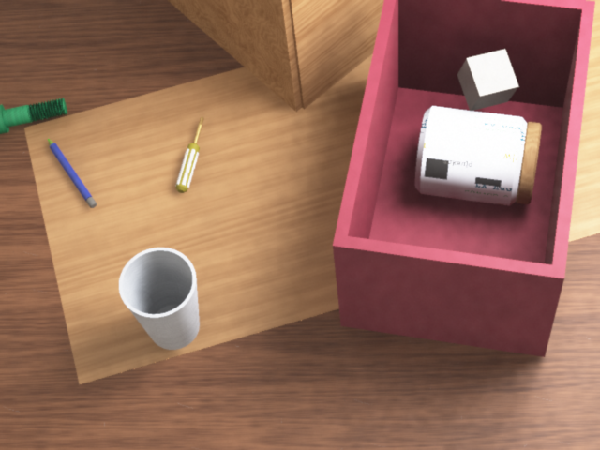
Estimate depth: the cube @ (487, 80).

1.24 m.

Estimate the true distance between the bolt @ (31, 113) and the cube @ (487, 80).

0.50 m.

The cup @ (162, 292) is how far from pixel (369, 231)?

0.22 m.

